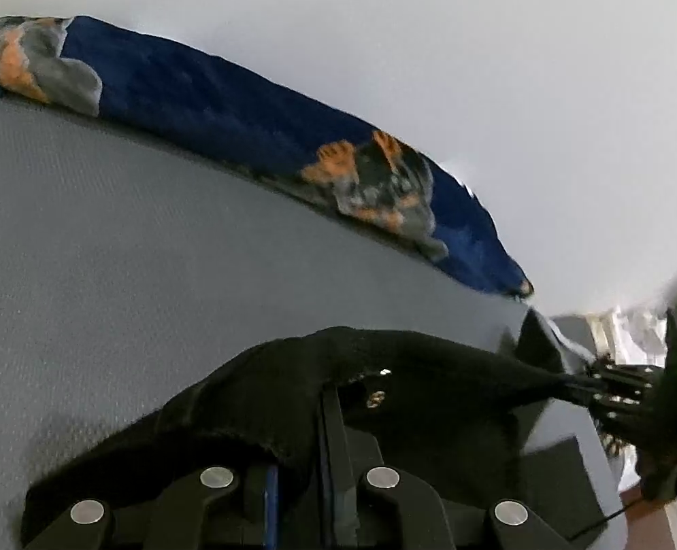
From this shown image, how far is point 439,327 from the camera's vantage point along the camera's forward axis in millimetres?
567

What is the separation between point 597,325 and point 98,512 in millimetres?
1422

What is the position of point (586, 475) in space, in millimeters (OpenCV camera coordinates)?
(467, 358, 608)

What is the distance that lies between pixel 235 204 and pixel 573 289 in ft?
3.330

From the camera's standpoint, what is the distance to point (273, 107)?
0.444 meters

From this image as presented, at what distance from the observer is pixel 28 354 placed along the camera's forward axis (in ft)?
0.675

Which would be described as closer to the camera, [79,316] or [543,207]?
[79,316]

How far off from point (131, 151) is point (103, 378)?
10.31 inches

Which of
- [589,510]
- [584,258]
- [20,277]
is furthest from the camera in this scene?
[584,258]

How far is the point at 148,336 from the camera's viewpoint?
0.276m

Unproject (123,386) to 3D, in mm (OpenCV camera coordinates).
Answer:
(-138, 73, 240)

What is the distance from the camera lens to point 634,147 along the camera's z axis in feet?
2.365

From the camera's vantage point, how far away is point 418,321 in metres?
0.543

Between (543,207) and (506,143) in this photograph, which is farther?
(543,207)

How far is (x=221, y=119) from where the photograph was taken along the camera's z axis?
0.418 metres

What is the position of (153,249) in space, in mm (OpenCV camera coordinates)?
(-155, -22, 329)

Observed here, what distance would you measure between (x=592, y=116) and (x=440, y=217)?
39.5 cm

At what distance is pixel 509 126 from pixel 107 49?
1.976 feet

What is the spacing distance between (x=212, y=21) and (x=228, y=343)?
0.381 meters

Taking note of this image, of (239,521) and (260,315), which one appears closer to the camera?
(239,521)

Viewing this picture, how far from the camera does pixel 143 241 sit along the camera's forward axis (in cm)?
32.8

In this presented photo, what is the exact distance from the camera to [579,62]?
1.835 feet

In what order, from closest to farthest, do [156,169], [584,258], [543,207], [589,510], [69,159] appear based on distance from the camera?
[69,159]
[156,169]
[589,510]
[543,207]
[584,258]
